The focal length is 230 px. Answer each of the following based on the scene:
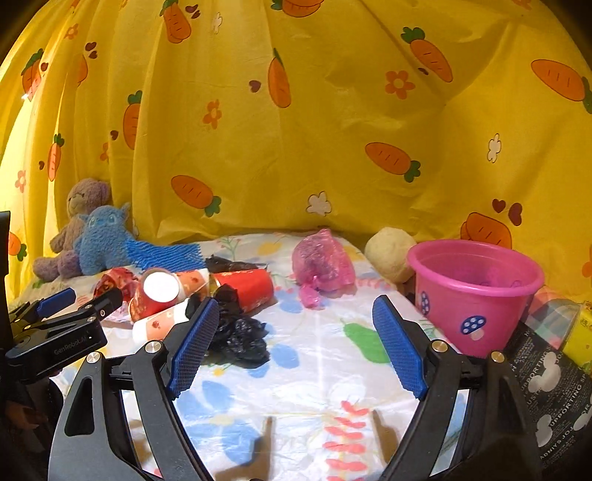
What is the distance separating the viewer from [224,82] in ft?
1.469

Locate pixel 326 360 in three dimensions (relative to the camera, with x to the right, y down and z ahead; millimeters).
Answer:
(36, 133, 230)

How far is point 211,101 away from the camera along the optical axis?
507 millimetres

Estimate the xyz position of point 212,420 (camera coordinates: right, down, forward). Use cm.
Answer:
(-7.6, 16.4, 15.4)

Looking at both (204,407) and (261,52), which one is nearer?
(204,407)

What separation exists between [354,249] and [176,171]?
1.711 feet

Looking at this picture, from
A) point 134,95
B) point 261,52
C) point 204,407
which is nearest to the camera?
point 204,407

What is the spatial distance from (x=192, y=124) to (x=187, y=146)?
0.066 m

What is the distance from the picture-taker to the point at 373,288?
14.39 inches

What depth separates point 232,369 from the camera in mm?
221

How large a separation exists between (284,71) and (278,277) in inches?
19.11

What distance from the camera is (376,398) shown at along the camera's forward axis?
6.77 inches

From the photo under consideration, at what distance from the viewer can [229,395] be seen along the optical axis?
0.186 m

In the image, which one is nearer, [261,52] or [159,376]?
[159,376]

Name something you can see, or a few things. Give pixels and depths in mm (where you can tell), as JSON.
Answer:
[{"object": "cream ball", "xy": [389, 252], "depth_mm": 492}, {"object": "pink plastic bag", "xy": [322, 263], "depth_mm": 349}, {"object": "black printed bag", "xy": [548, 377]}, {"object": "pink bucket", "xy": [474, 296], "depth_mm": 196}]

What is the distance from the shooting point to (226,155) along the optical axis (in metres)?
0.535

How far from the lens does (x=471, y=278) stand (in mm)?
350

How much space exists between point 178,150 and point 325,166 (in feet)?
1.349
